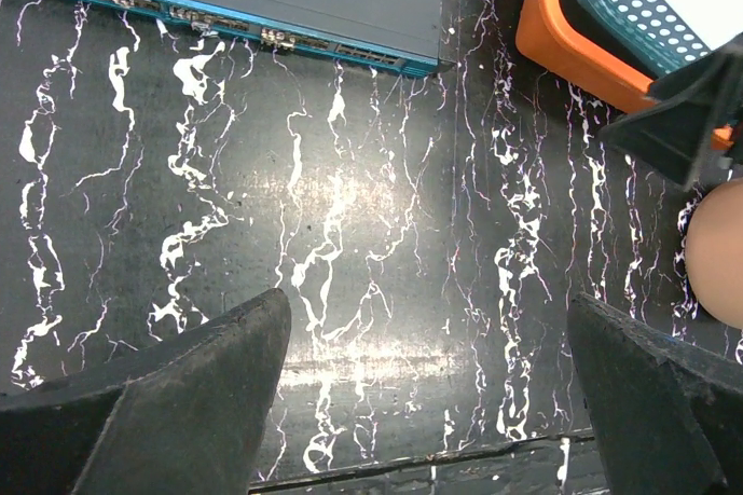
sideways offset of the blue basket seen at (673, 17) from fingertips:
8.6 in to the right
